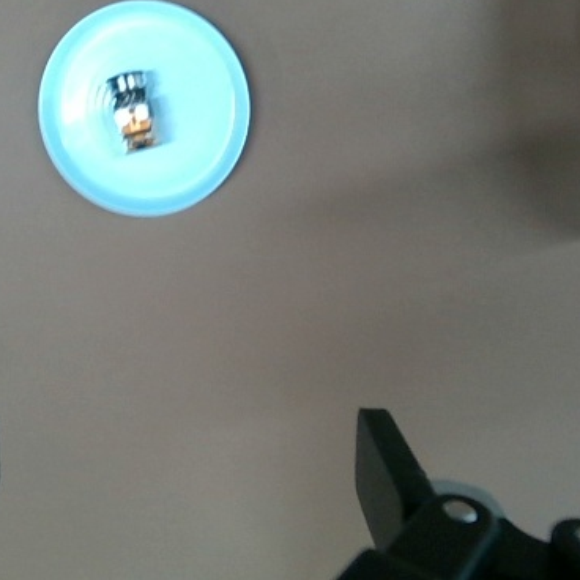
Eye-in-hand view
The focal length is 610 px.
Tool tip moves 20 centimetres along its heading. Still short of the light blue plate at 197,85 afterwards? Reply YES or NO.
YES
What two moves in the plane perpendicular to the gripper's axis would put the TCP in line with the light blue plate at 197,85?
0.5 centimetres to the left and 14.0 centimetres up
